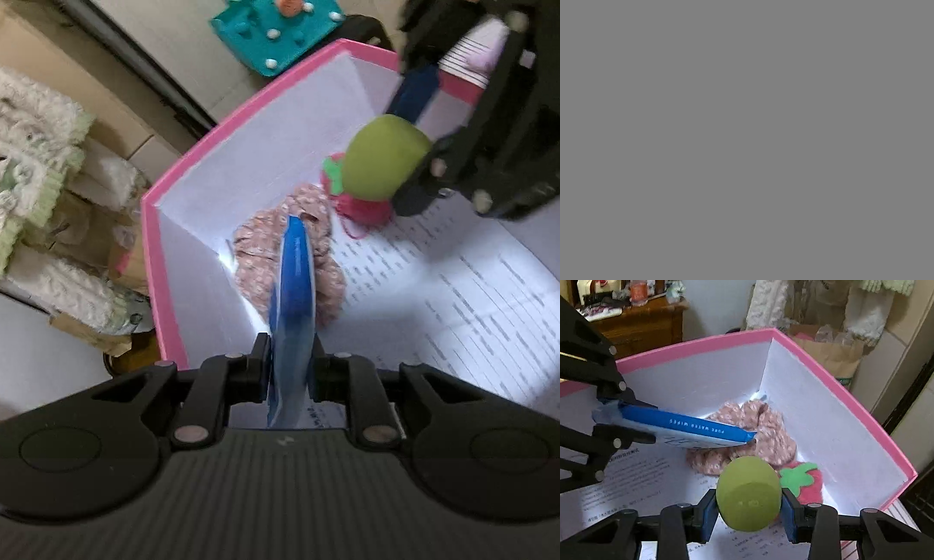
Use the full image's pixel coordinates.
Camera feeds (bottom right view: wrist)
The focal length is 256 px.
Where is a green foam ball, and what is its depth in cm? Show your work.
Location: (748, 498)
Edge pixels: (748, 456), (748, 532)
Apparent span = 532 - 456 = 76 px
Real span: about 4.1 cm
Depth = focal length * real span / apparent span = 256 * 4.1 / 76 = 13.8 cm
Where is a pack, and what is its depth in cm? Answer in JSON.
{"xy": [696, 430], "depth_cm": 18.5}
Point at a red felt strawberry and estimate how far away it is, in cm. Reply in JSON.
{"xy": [806, 480], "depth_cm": 22.9}
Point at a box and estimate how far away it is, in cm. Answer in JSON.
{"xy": [837, 392], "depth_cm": 21.3}
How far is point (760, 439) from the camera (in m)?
0.242
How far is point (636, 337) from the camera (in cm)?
84.6
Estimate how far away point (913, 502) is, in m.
0.694
